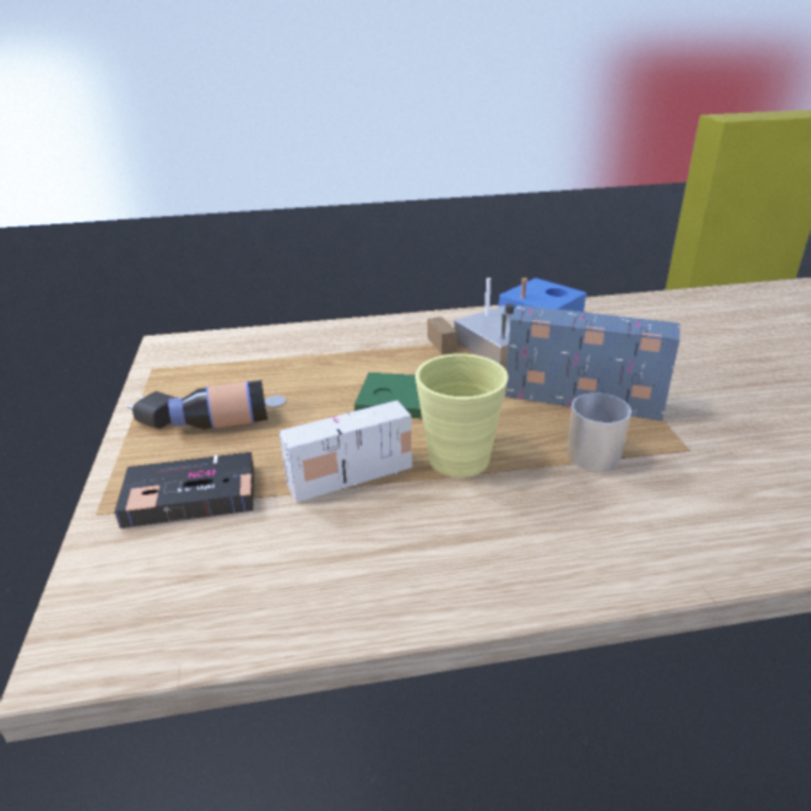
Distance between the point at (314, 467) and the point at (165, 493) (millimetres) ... 133
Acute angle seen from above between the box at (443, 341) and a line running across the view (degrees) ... 71
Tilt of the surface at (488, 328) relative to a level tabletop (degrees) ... 0
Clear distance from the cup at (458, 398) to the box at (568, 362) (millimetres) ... 89
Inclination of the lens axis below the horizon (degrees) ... 32
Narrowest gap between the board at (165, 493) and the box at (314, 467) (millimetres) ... 31
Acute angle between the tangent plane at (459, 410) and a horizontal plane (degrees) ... 82
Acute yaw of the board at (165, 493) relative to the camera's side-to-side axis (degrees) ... 10
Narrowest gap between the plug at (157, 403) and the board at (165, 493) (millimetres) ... 85
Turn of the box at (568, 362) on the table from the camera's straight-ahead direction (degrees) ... 70
